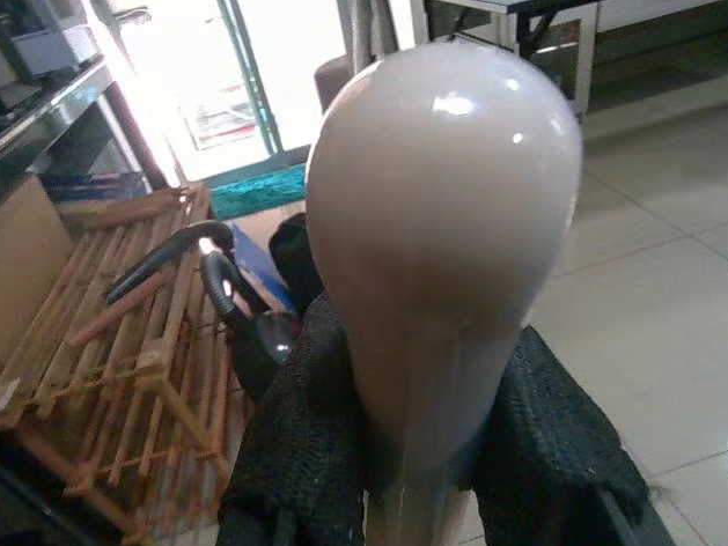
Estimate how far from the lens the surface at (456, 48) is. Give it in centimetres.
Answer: The camera is 6.0 centimetres from the surface at (456, 48).
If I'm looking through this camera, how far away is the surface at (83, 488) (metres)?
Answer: I'd estimate 0.713 metres.
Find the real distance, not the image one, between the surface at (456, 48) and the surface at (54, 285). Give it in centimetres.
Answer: My estimate is 96.1 centimetres.
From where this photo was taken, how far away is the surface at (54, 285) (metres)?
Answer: 0.842 metres, roughly.
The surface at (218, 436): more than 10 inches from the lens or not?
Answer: yes
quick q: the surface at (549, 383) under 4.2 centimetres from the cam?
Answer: no
